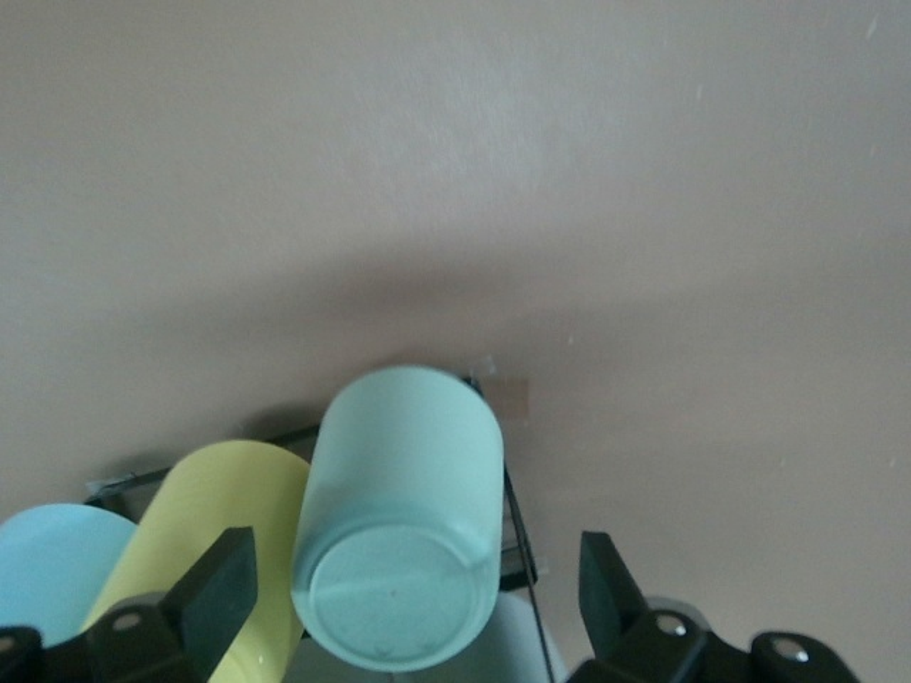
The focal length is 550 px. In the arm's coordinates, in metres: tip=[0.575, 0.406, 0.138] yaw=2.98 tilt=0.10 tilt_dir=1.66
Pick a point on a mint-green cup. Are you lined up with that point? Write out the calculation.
Mint-green cup: at (402, 532)
Spot straight below the gripper: (422, 544)
Gap right in the image ≈ -0.005 m
Gap up in the image ≈ 0.008 m
Image right, in the arm's axes = (cos(yaw), sin(yaw)) = (cos(2.98), sin(2.98)) = (-0.987, 0.161)
Image up, in the arm's axes = (-sin(yaw), cos(yaw)) = (-0.161, -0.987)
Move = gap right × image right + gap up × image up = -0.005 × (-0.987, 0.161) + 0.008 × (-0.161, -0.987) = (0.004, -0.009) m
New position = tip + move = (0.575, 0.406) + (0.004, -0.009) = (0.579, 0.397) m
Length of the move = √(0.004² + (-0.009)²) = 0.010 m
Lined up (within 0.02 m)? 0.010 < 0.02, so yes
